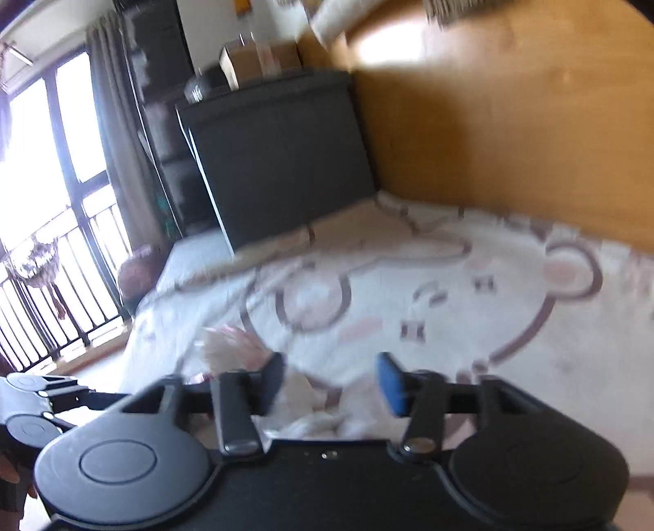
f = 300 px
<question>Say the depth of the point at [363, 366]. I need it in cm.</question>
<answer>24.9 centimeters</answer>
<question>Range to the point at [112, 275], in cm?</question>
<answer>170.2 centimeters</answer>
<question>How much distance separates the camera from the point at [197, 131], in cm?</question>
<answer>48.4 centimeters</answer>
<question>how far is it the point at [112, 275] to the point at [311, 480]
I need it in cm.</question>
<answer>225.5 centimeters</answer>
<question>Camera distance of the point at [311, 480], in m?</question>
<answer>0.047 meters</answer>
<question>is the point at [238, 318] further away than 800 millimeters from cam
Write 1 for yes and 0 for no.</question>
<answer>0</answer>
